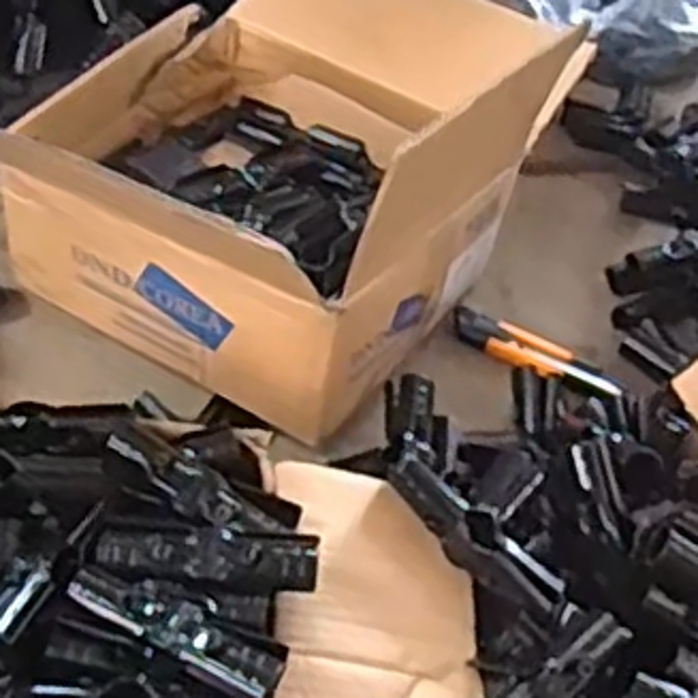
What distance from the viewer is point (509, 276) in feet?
3.608

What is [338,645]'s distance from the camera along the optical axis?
73.6 centimetres

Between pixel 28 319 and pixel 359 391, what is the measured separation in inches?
11.99

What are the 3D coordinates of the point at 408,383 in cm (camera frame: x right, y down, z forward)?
(4.5, 2.6, 94.2)

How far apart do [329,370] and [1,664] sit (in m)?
0.314

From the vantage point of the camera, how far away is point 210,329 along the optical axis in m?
0.901

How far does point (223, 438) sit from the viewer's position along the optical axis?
2.654 feet

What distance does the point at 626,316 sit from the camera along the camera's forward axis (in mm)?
1080

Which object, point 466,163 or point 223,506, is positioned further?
point 466,163

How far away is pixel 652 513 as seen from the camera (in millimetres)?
872

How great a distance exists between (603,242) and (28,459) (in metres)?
0.605

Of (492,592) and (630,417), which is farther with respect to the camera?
(630,417)

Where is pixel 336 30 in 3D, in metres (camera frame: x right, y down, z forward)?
(-0.013, -0.300, 1.156)

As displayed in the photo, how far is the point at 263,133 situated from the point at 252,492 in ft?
1.531

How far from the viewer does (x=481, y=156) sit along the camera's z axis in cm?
91.5

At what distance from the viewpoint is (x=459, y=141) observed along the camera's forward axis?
83.6 centimetres

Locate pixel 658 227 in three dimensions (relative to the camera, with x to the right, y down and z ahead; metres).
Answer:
(0.284, -0.113, 1.156)

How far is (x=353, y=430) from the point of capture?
96.0cm

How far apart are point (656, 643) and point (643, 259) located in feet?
1.299

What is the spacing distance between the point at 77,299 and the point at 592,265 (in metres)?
0.463

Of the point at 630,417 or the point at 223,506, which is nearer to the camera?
the point at 223,506
